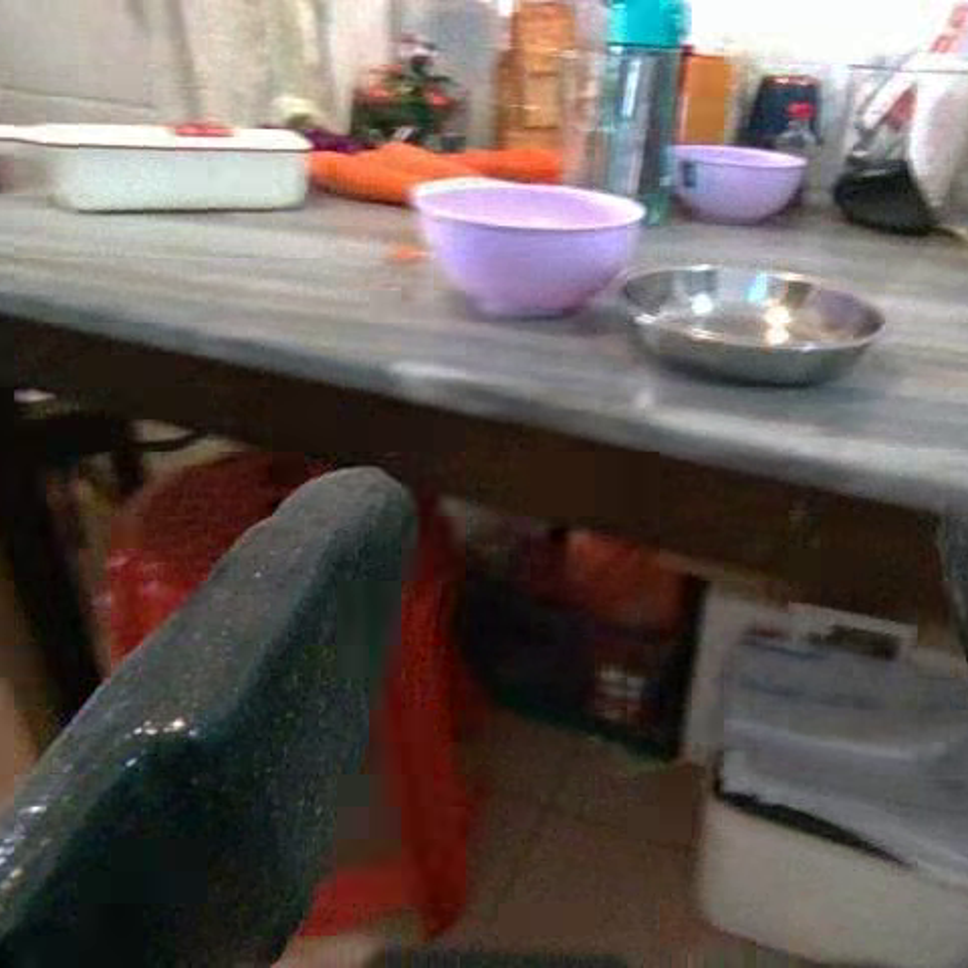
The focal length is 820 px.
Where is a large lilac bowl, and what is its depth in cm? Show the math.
Position in the image: (531, 243)
Edges: (422, 243), (629, 260)
Size in pixels = sqrt((629 - 422)**2 + (260 - 243)**2) = 208 px
True size ~ 12.4 cm
Distance = focal length * true size / size in pixels = 820 * 12.4 / 208 = 48.9 cm
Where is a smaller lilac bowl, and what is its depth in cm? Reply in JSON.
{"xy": [737, 182], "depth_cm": 77.8}
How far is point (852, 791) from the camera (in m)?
0.772
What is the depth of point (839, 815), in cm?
76.2
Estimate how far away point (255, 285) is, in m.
0.516
